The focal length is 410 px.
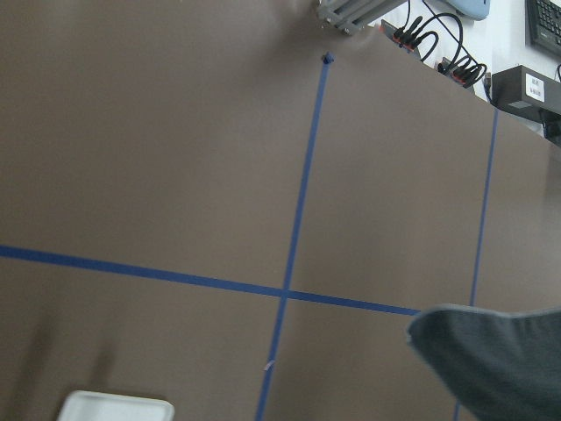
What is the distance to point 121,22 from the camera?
423 millimetres

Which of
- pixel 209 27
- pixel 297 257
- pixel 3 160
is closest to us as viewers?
pixel 3 160

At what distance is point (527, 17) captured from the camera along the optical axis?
3.381 feet

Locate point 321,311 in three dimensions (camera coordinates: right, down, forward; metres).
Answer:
(0.054, 0.133, 0.549)

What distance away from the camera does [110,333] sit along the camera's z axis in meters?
0.409

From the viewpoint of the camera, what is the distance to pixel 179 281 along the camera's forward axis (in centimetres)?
44.7

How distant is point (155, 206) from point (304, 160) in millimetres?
206

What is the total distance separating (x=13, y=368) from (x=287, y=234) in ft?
1.036

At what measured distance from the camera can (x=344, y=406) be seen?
56.6 centimetres

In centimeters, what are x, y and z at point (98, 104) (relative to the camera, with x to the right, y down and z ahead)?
(-18.3, -10.9, 40.9)

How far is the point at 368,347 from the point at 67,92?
499mm

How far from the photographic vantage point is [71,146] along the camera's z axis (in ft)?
1.296

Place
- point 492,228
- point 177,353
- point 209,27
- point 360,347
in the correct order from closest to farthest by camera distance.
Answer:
point 177,353 → point 209,27 → point 360,347 → point 492,228

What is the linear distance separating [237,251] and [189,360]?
0.434ft

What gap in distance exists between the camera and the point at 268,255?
0.508m

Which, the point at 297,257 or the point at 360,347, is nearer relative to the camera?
the point at 297,257

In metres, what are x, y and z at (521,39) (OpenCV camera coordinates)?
(0.599, -0.434, 1.012)

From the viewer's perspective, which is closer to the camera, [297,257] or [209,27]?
[209,27]

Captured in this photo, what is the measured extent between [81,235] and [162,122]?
144 mm

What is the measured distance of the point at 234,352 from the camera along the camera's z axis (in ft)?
1.575

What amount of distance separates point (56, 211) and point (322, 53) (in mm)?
388

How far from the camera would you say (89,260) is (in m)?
0.401

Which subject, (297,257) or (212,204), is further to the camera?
(297,257)
